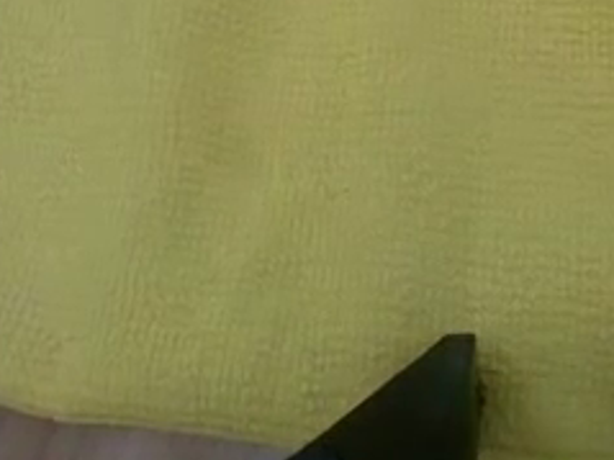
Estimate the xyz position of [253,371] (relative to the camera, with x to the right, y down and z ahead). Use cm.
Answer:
(-0.7, 1.9, 11.5)

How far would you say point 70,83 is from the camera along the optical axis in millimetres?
133

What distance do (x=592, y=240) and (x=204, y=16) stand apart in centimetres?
6.6

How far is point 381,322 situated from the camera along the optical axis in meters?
0.11

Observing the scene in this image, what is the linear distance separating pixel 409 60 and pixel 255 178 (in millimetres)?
27

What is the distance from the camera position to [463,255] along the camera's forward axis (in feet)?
0.36

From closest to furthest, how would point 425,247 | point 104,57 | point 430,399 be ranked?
point 430,399, point 425,247, point 104,57

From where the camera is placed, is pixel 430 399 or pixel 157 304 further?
pixel 157 304

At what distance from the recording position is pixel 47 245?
5.06 inches

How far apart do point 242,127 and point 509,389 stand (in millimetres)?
53

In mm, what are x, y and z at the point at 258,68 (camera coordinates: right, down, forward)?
(-6, -24, 126)

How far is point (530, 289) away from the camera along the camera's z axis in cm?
10.6

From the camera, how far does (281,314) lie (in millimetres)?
116

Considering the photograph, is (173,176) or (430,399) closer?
(430,399)

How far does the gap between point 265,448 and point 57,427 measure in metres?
0.03

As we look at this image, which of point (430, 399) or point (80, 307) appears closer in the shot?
point (430, 399)

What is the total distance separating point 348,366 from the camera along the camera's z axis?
0.367 feet

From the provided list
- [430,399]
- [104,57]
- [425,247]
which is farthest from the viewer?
[104,57]

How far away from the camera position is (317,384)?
11.3 cm

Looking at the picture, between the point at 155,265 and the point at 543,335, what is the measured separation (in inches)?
2.14

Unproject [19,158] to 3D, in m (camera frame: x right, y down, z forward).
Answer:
(-0.040, -0.010, 0.133)

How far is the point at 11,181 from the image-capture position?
0.13 m
